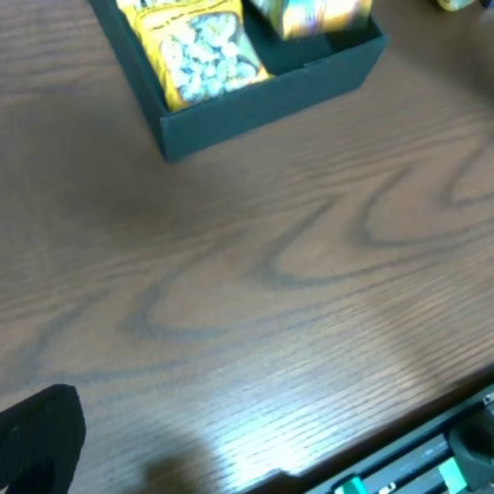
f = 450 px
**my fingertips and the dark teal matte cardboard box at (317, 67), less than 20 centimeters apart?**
No

